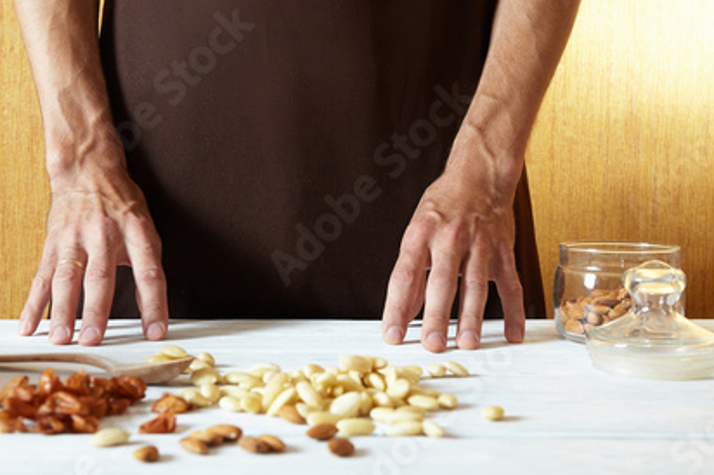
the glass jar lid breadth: 9.5 cm
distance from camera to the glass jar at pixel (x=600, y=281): 118.0 cm
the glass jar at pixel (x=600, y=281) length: 12.0 cm
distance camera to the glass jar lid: 106.9 cm
